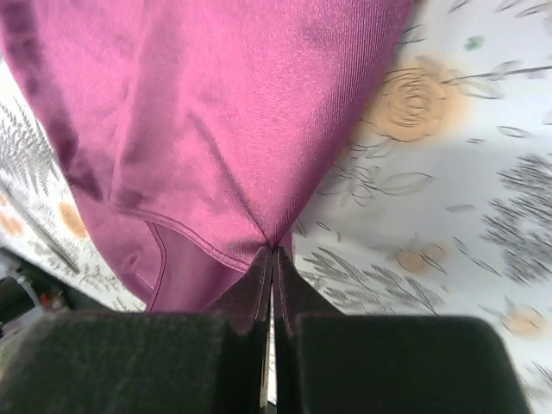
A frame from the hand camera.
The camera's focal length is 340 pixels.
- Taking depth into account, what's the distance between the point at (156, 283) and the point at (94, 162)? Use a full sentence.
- The point at (156, 283) and the point at (94, 162) sit about 4.1 inches from each other.
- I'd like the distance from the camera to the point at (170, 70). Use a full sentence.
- In camera coordinates, the point at (170, 70) has a depth of 6.7 inches.
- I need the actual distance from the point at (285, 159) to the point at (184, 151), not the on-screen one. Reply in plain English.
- Straight-line distance, the point at (285, 159) to the point at (184, 151): 2.7 inches.
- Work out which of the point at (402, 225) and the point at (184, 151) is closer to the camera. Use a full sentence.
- Comparing the point at (402, 225) with the point at (184, 151), the nearer to the camera is the point at (402, 225).
